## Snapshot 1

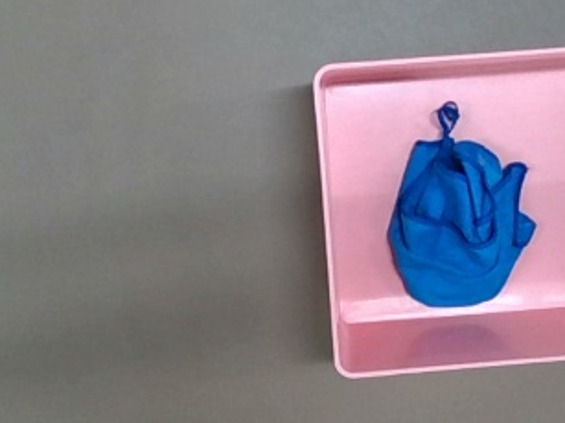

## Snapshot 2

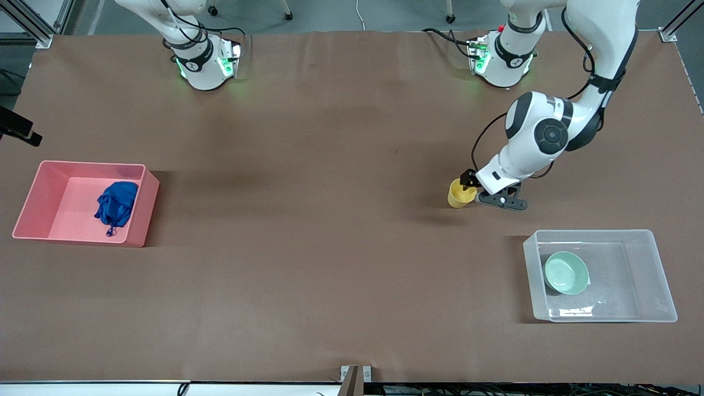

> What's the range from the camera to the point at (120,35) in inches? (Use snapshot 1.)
23.9
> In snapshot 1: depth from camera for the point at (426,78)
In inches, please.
23.8
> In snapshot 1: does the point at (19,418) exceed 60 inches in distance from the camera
nope
